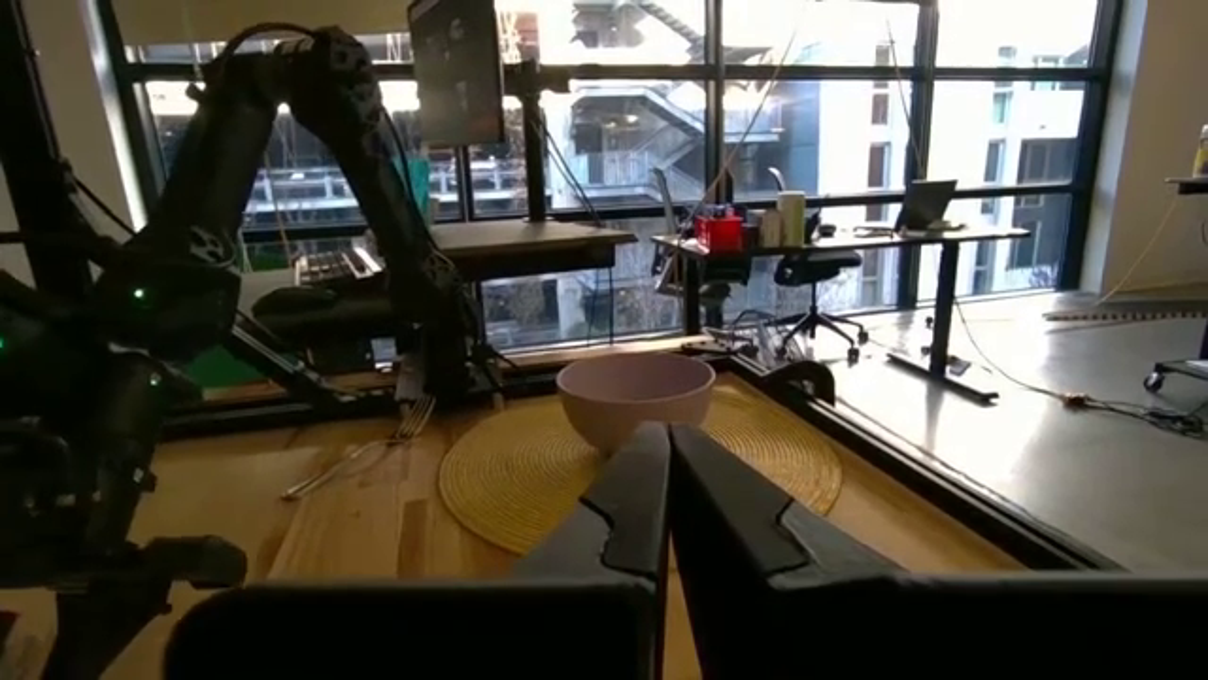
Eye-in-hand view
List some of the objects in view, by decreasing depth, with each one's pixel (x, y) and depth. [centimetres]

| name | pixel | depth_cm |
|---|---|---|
| black office chair | [812, 269] | 313.5 |
| black monitor | [925, 203] | 287.5 |
| red box | [712, 233] | 242.0 |
| standing desk | [484, 250] | 114.4 |
| black monitor | [453, 42] | 113.8 |
| silver fork | [414, 422] | 67.1 |
| pink bowl | [604, 399] | 62.6 |
| yellow woven placemat | [510, 480] | 53.8 |

